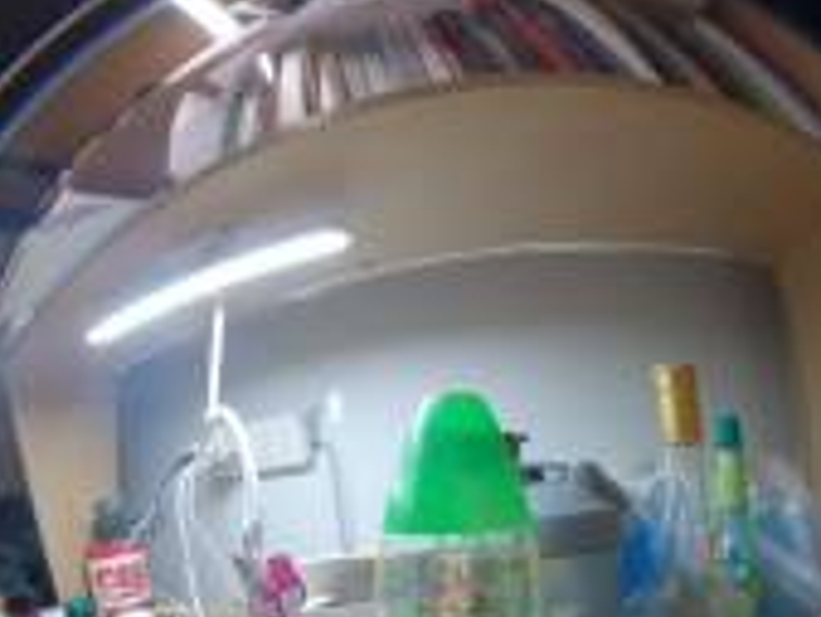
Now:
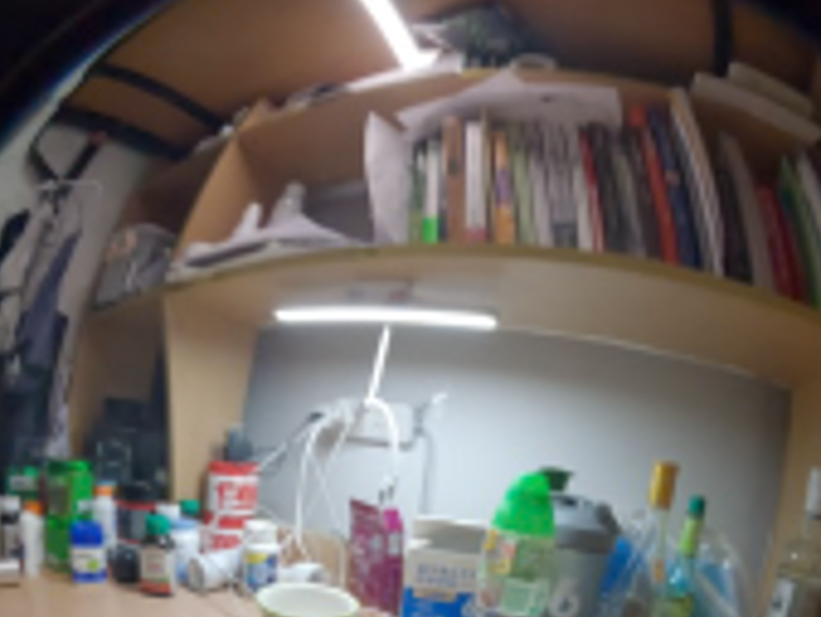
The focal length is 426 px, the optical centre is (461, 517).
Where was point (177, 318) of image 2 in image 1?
[17, 385]
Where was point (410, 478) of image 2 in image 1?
[318, 509]
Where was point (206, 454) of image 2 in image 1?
[83, 538]
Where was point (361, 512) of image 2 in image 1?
[245, 570]
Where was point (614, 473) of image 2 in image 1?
[582, 430]
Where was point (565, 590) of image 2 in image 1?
out of view
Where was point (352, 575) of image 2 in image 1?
out of view
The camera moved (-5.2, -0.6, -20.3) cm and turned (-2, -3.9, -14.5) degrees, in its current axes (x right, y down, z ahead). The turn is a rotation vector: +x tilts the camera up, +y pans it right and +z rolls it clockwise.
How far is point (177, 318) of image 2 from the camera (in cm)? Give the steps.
Match in image 1: (17, 385)
Lens distortion: too large to triangulate
Depth ≈ 51.5 cm
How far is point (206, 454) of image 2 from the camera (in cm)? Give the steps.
Match in image 1: (83, 538)
Lens distortion: too large to triangulate
Depth ≈ 68.0 cm
